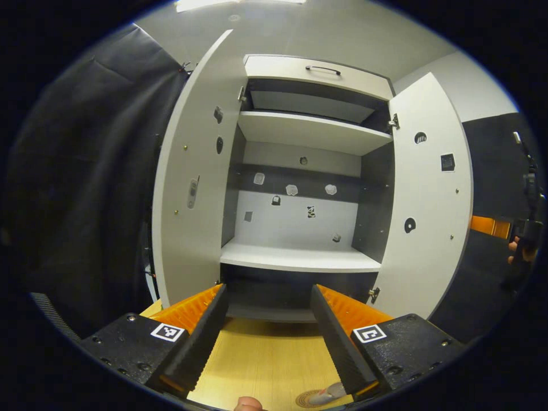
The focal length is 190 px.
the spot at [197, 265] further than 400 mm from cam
Nope

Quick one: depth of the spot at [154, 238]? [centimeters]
17.6 cm or so.

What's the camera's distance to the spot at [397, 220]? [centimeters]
Maybe 39.3 cm.

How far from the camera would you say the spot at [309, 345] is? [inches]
Approximately 16.1 in.

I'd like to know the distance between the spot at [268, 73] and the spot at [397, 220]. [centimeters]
Somewhere around 59.7 cm.

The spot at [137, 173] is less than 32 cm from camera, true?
Nope

